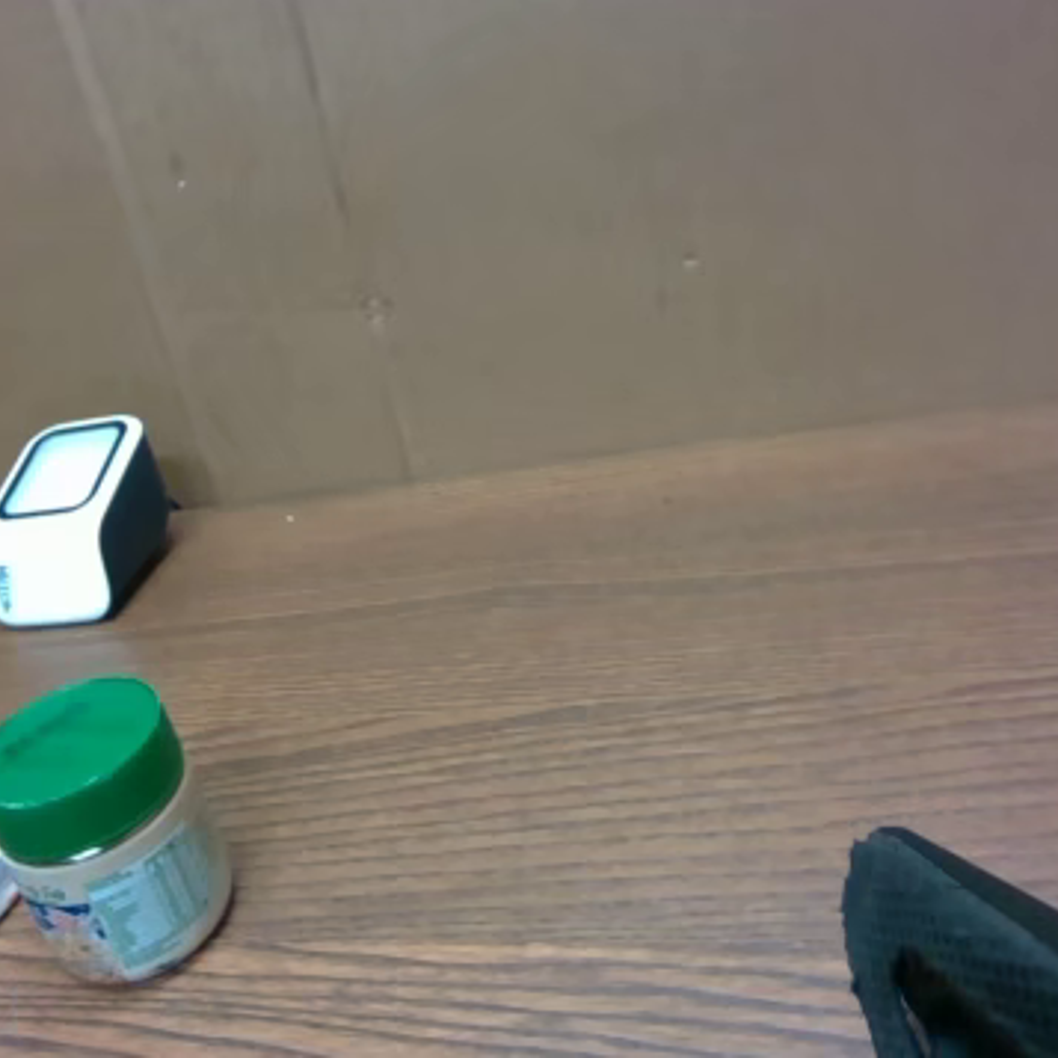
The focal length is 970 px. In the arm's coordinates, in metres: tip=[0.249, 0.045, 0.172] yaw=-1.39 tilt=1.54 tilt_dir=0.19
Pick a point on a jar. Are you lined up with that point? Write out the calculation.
Jar: at (84, 789)
Where the gripper would land if lowered vertically: below the image
Gap right in the image ≈ -0.120 m
Gap up in the image ≈ 0.154 m
Image right, in the arm's axes = (cos(yaw), sin(yaw)) = (cos(-1.39), sin(-1.39)) = (0.180, -0.984)
Image up, in the arm's axes = (-sin(yaw), cos(yaw)) = (0.984, 0.180)
Move = gap right * image right + gap up * image up = -0.120 * (0.180, -0.984) + 0.154 * (0.984, 0.180) = (0.130, 0.146) m
New position = tip + move = (0.249, 0.045) + (0.130, 0.146) = (0.379, 0.191) m
Distance to move = sqrt(0.130^2 + 0.146^2) = 0.195 m
Lined up (within 0.02 m)? 0.195 >= 0.02, so no
